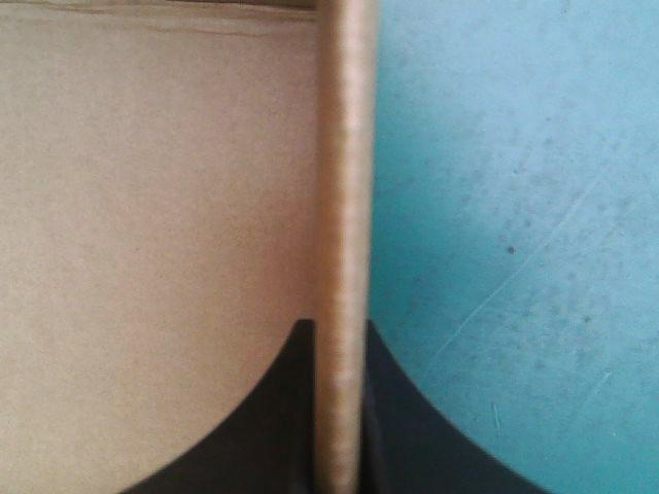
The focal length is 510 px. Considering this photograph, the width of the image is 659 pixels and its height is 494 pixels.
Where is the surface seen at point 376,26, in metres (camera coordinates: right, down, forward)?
(0.014, -0.057, 0.147)

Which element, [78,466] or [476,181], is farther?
[78,466]

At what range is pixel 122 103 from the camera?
154mm

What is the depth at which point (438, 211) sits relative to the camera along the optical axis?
0.511ft

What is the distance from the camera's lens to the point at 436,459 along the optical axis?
0.067m

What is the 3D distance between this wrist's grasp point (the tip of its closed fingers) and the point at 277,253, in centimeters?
4.7

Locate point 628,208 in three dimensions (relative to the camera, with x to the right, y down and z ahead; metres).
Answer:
(0.087, -0.004, 0.149)

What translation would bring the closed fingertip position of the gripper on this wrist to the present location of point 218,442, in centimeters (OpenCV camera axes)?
(-1.7, -0.2, -5.1)

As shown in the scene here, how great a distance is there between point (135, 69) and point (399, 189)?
8.7 cm

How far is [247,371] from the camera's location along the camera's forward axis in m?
0.168

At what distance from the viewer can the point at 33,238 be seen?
0.165 meters

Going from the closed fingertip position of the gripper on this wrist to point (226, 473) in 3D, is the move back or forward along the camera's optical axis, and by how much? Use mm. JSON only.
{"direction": "back", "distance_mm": 60}

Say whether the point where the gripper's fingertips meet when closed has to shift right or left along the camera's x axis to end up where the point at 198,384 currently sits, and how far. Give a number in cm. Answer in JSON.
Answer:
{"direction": "left", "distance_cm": 4.5}

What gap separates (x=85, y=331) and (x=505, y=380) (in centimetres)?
13.7

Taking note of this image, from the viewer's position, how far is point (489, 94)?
147mm

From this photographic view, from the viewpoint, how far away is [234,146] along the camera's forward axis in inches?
6.05

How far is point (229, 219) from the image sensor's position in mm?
158

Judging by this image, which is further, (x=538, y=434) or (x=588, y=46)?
(x=538, y=434)

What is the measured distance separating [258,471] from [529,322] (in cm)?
11.9

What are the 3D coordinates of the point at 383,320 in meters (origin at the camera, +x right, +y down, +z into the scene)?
(0.018, 0.032, 0.165)

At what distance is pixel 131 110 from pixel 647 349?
0.564 feet

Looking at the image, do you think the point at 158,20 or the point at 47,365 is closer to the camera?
the point at 158,20

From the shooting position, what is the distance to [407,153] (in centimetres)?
15.4

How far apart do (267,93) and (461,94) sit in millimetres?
57

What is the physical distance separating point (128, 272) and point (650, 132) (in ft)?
0.529
